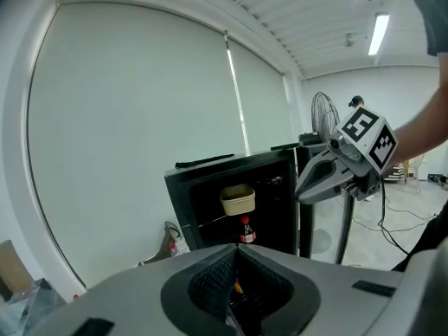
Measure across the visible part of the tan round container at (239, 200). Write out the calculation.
Actual size ≈ 10.4 cm
Opposite edges: (221, 203), (254, 196)
Apparent size = √((254 - 221)² + (203 - 196)²) = 34 px
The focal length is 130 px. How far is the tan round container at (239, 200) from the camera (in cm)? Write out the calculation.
Depth = focal length · actual size / apparent size = 130 · 10.4 / 34 = 39.8 cm
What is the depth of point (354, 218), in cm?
115.6
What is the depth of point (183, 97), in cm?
95.1
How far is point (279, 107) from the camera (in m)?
2.19
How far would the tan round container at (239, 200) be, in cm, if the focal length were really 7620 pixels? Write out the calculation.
Depth = focal length · actual size / apparent size = 7620 · 10.4 / 34 = 2330.8 cm
